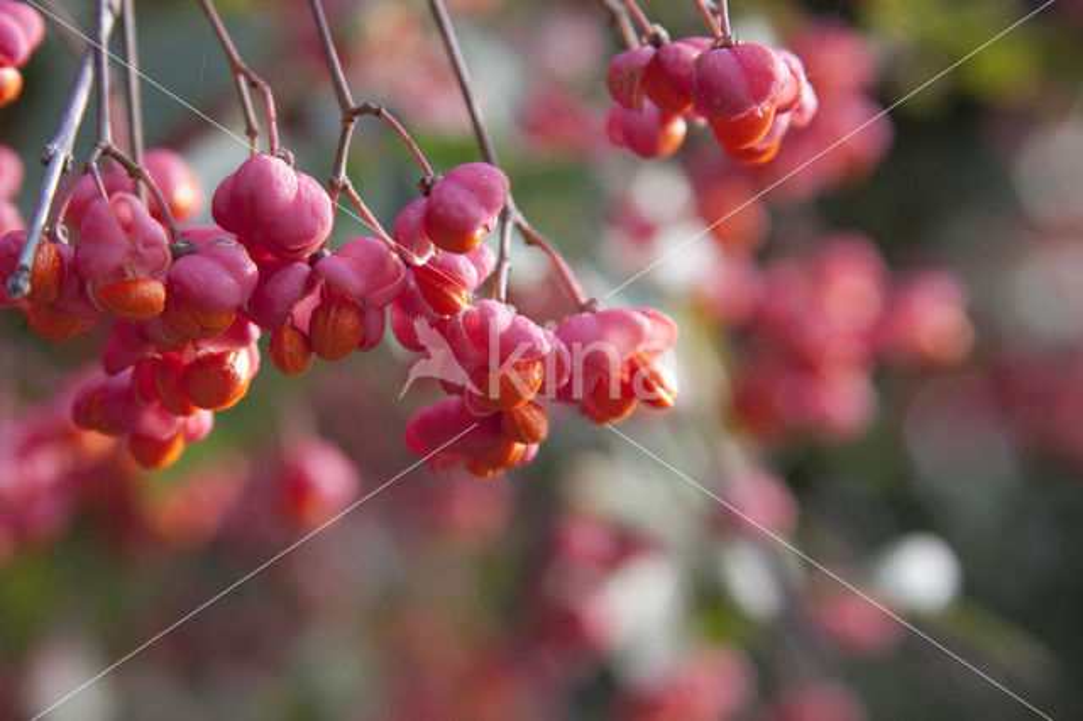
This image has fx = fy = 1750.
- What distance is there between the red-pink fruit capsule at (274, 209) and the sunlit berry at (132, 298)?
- 1.8 centimeters.
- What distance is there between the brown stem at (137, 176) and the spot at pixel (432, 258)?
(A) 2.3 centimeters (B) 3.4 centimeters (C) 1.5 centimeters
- B
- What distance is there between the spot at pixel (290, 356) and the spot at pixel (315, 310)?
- 0.6 centimeters.
